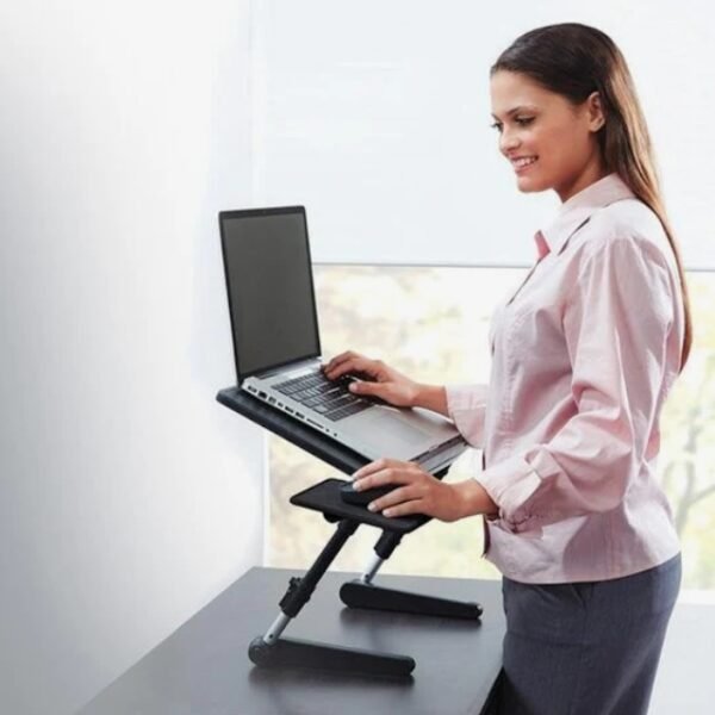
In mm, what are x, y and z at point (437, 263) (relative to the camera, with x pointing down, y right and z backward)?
(-218, 188, -3576)

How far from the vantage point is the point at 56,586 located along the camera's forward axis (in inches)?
106

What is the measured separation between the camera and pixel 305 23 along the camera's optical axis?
3570 millimetres

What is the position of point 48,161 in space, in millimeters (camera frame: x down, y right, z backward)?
(-333, -525, -2600)

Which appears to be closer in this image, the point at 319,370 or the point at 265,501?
the point at 319,370

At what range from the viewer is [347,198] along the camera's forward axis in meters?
3.61

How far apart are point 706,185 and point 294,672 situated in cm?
172

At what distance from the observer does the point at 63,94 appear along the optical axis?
2654 mm

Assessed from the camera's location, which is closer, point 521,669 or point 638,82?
point 521,669

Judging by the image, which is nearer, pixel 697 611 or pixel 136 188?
pixel 136 188

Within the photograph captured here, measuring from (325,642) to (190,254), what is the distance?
1232 mm

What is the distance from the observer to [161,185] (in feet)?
10.3

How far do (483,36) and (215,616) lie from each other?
158 centimetres

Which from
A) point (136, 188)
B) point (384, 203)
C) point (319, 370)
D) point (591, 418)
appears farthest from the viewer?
point (384, 203)

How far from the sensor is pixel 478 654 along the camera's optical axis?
2.36 meters

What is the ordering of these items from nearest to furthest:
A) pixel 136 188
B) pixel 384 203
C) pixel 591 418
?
pixel 591 418
pixel 136 188
pixel 384 203

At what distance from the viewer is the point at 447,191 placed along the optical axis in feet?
11.7

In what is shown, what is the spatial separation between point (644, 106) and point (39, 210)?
151 cm

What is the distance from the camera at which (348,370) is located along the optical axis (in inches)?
93.9

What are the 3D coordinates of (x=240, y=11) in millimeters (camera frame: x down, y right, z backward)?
(-802, -272, -3547)

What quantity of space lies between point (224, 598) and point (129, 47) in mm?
1079

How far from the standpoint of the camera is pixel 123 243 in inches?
116

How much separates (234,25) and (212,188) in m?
0.39
